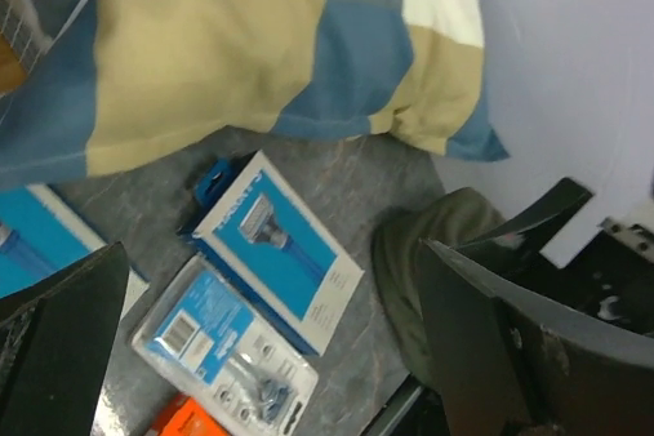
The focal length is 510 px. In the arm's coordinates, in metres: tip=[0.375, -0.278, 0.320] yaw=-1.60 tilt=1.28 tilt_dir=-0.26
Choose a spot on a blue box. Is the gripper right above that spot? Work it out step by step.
Blue box: at (256, 230)
Going straight down, the gripper lands at: (32, 316)
Error right in the image ≈ 0.186 m
Error up in the image ≈ 0.089 m
Image right, in the arm's axes = (cos(yaw), sin(yaw)) = (cos(-1.60), sin(-1.60)) = (-0.029, -1.000)
Image up, in the arm's axes = (-sin(yaw), cos(yaw)) = (1.000, -0.029)
Move = error right × image right + error up × image up = 0.186 × (-0.029, -1.000) + 0.089 × (1.000, -0.029) = (0.084, -0.189) m
Target = tip + move = (0.375, -0.278) + (0.084, -0.189) = (0.459, -0.467) m
Length of the move = √(0.084² + (-0.189)²) = 0.207 m
Lined up (within 0.02 m)? 0.207 ≥ 0.02, so no
